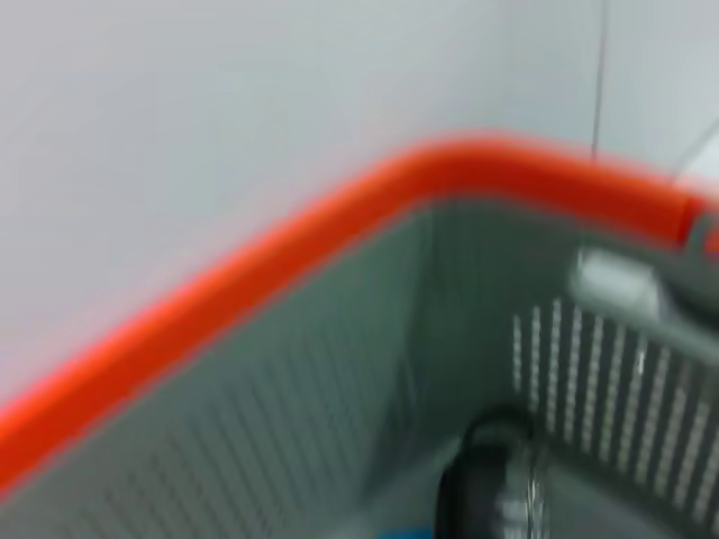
Prompt: Tell me if the point at <494, 358> is beyond 20 cm from the camera. True or false?
Response: True.

Prompt: please estimate depth for the point at <388, 182>
In cm, please. Leave out the unit.
Response: 31.2

Prompt: Estimate how far from the lens the point at <671, 329> is. In cm, please. Leave out the unit.
Response: 29.0

Prompt: Please compare the point at <103, 160> and the point at <312, 163> and say which is nearer to the camera.
Response: point at <103, 160>

